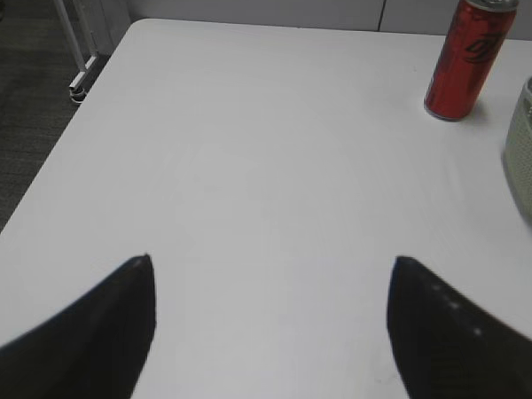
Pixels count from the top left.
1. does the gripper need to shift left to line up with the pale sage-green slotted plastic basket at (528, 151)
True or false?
false
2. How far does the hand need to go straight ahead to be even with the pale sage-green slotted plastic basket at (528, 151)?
about 29.6 centimetres
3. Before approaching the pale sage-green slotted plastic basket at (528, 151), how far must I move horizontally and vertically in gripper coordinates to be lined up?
right: 24.6 centimetres and down: 5.2 centimetres
